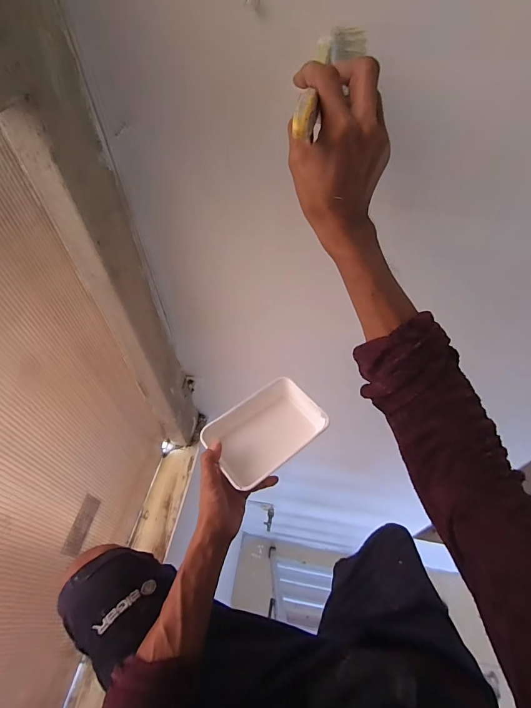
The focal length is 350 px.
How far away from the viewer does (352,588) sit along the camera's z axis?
0.683 meters

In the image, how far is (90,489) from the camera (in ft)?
2.071

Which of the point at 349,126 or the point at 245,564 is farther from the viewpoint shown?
the point at 245,564

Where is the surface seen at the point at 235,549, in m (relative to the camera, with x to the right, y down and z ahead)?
(-0.181, 1.197, 2.140)

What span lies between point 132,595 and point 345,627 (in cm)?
33.0

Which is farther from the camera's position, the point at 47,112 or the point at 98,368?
the point at 98,368

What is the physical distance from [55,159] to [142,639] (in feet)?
1.767

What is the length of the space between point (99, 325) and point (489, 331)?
0.900 metres

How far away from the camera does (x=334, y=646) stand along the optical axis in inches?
19.08

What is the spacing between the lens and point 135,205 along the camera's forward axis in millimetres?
525

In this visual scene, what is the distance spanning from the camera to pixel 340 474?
1535 millimetres

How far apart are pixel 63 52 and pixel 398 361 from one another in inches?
17.91

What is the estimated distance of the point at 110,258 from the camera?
19.28 inches

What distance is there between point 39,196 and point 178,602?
0.501 m

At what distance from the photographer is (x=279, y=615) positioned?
1.068m

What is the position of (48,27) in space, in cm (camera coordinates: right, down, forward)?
(-20.7, -31.3, 33.5)

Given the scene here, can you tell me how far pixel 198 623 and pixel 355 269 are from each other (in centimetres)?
43.1

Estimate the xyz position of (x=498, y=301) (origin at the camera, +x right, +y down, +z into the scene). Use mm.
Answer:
(573, -130, 862)

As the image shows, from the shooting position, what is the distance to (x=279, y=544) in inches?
85.39

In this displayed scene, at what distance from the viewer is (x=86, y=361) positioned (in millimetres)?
551

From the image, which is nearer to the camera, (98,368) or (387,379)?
(387,379)

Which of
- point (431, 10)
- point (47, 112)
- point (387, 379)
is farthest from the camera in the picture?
point (431, 10)

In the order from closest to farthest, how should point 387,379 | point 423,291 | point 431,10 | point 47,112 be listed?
point 387,379 → point 47,112 → point 431,10 → point 423,291
